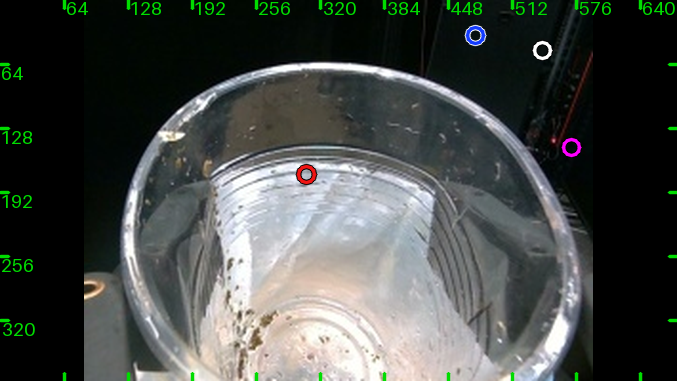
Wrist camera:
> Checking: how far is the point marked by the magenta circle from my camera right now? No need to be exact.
The depth of the point marked by the magenta circle is 2.0 m.
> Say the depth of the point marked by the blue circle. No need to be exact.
The z-distance from the camera to the point marked by the blue circle is 1.4 m.
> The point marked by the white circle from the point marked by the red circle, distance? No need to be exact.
Going straight from the point marked by the white circle to the point marked by the red circle covers 1.5 m.
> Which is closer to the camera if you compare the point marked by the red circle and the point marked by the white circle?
Between the point marked by the white circle and the point marked by the red circle, the nearer to the camera turns out to be the point marked by the red circle.
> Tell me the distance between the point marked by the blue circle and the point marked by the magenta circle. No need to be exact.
Between the point marked by the blue circle and the point marked by the magenta circle, the distance is 0.9 m.
